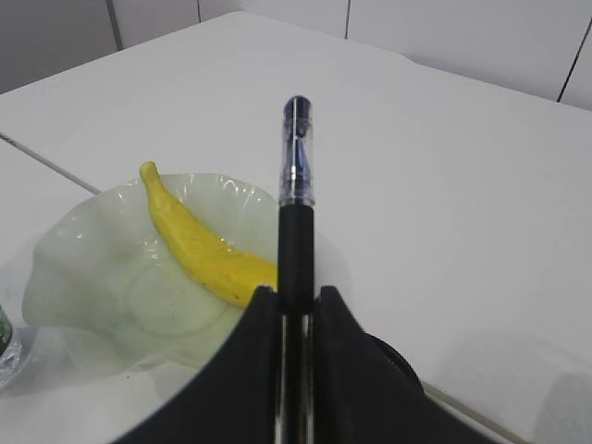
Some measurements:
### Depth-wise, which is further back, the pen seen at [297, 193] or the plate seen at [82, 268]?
the plate

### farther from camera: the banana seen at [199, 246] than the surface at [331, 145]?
no

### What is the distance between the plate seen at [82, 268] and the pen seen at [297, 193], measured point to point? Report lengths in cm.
around 34.0 cm

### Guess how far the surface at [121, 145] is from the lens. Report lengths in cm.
around 59.8 cm

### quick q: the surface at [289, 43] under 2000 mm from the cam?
yes

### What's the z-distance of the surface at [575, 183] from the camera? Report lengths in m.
around 0.556 m

